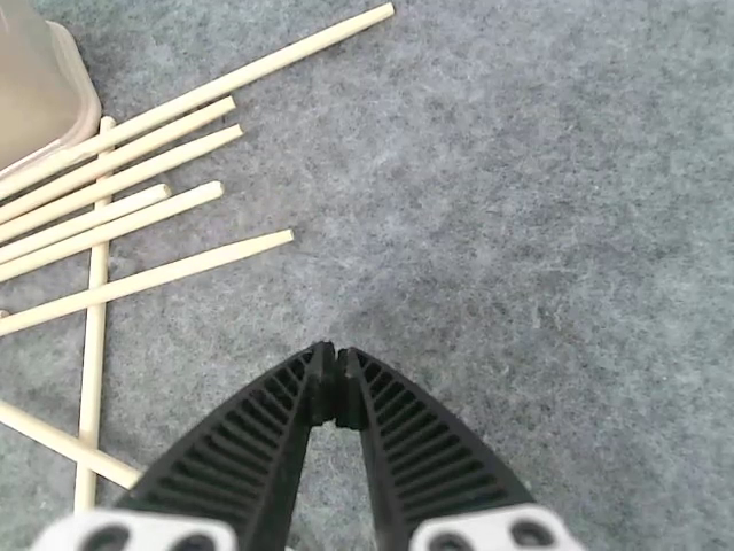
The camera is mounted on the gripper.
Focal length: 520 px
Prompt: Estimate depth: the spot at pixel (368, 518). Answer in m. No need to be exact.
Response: 0.15 m

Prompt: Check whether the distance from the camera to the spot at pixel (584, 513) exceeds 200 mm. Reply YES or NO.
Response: NO

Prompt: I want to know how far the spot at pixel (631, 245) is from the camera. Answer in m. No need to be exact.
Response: 0.16 m

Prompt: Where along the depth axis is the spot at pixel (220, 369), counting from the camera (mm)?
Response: 166 mm

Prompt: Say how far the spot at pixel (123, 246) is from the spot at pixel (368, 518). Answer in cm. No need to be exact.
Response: 13 cm

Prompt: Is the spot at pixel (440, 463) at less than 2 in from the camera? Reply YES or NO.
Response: NO

